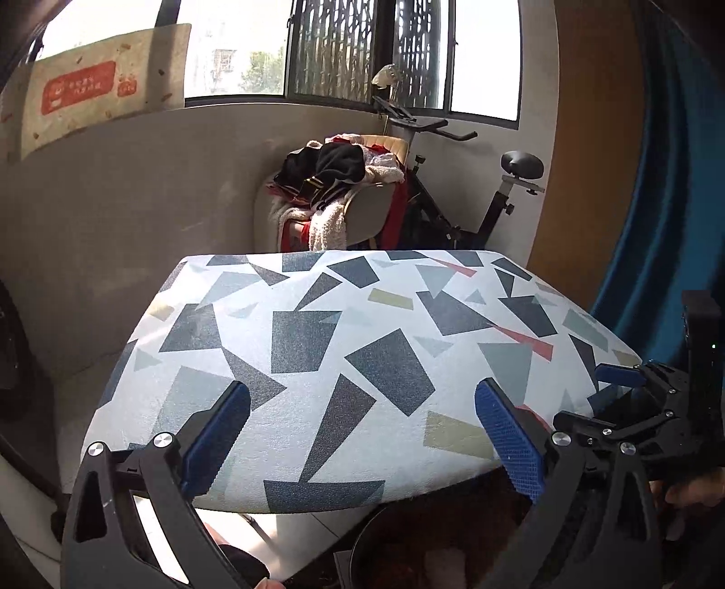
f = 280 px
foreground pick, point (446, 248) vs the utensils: can't see any utensils
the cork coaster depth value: not in this picture
depth reading for point (391, 168): 101.7cm
range to the exercise bike: 106.7cm
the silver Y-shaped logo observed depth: no silver Y-shaped logo in this image
range to the table @ (340, 344): 41.2cm
